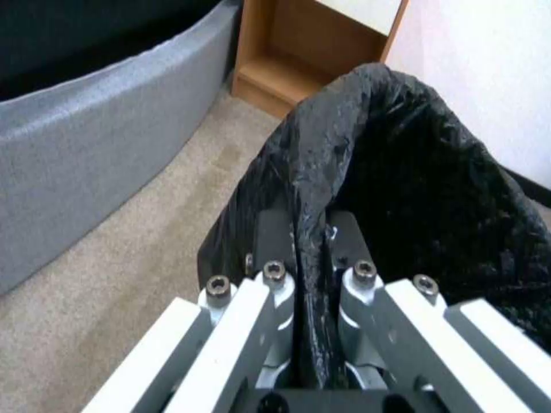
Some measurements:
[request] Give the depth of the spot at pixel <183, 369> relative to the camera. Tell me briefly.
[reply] The spot at pixel <183, 369> is at a depth of 73 millimeters.
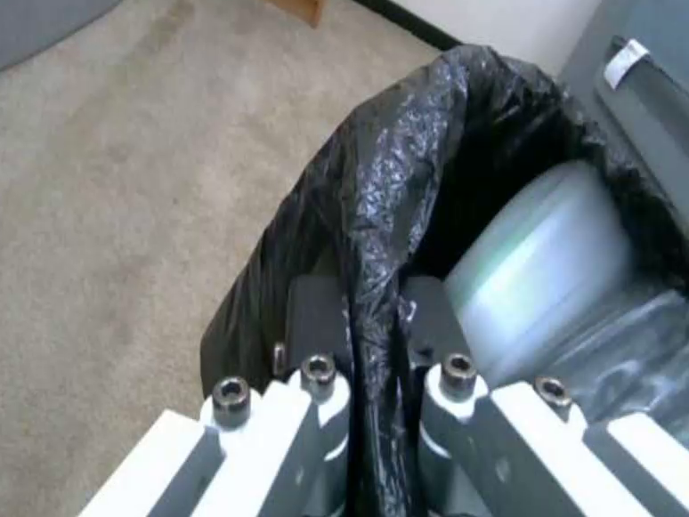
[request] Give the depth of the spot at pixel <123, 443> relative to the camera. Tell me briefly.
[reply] The spot at pixel <123, 443> is at a depth of 421 millimeters.
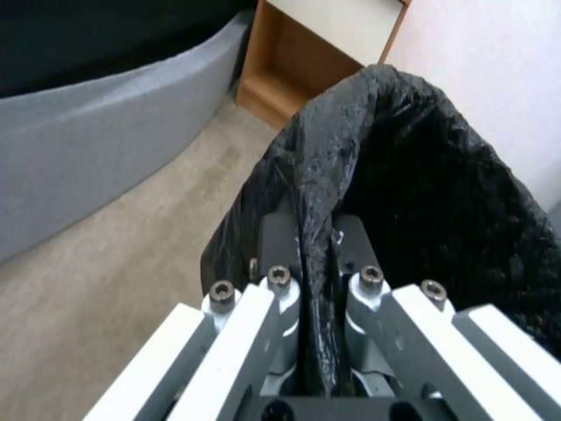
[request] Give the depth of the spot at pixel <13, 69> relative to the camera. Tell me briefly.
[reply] The spot at pixel <13, 69> is at a depth of 362 millimeters.
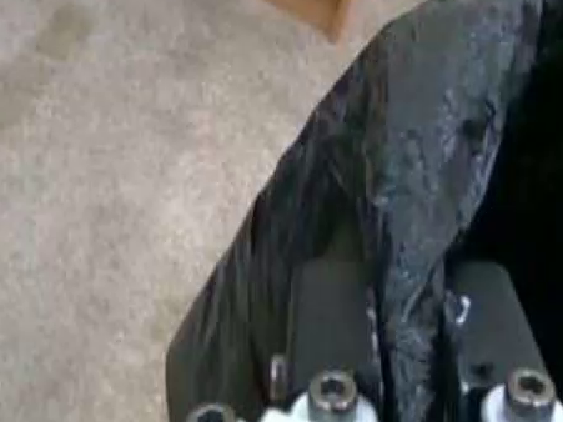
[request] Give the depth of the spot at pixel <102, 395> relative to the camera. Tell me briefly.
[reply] The spot at pixel <102, 395> is at a depth of 470 millimeters.
